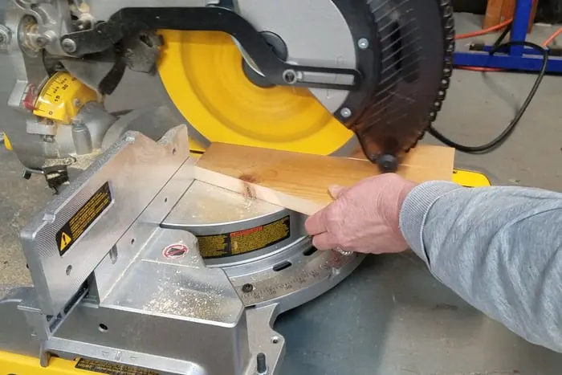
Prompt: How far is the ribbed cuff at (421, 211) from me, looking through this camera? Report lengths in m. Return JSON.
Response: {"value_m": 1.03}

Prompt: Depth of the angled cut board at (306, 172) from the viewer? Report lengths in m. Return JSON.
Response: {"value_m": 1.32}

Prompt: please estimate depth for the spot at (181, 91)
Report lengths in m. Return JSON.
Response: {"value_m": 1.38}

